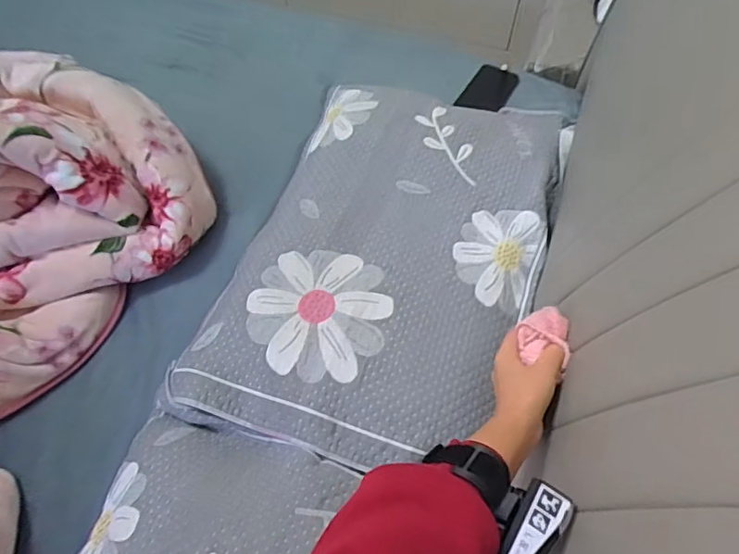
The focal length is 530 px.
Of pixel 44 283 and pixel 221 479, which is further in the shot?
pixel 44 283

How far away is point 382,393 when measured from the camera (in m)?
0.62

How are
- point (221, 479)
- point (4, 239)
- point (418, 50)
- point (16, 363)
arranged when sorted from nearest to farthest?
point (221, 479) < point (16, 363) < point (4, 239) < point (418, 50)

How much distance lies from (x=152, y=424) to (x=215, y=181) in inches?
16.36

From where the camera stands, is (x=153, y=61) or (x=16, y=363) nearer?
(x=16, y=363)

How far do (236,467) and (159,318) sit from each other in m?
0.29

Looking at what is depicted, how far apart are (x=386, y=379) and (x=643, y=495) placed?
1.093ft

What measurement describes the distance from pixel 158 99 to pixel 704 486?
3.502 feet

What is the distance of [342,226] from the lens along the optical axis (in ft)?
2.50

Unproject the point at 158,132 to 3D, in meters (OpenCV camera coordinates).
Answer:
(-0.327, -0.225, 0.819)

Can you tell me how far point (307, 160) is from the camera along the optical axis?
86.0 centimetres

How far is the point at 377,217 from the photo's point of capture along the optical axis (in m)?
0.76

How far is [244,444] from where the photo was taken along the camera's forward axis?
63.0 centimetres

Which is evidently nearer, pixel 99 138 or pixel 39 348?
pixel 39 348

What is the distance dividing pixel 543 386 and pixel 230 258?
21.97 inches

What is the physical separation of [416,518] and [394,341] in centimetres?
33.4

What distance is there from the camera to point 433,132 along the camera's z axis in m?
0.82

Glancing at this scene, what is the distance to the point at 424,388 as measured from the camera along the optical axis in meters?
0.61

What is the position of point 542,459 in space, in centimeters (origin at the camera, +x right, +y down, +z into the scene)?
(15.1, 15.9, 46.1)

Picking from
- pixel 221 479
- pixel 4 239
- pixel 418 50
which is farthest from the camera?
pixel 418 50

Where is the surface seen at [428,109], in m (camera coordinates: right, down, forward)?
(0.095, -0.269, 0.848)

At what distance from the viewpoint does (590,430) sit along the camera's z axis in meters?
0.41

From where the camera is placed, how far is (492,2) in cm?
176.8
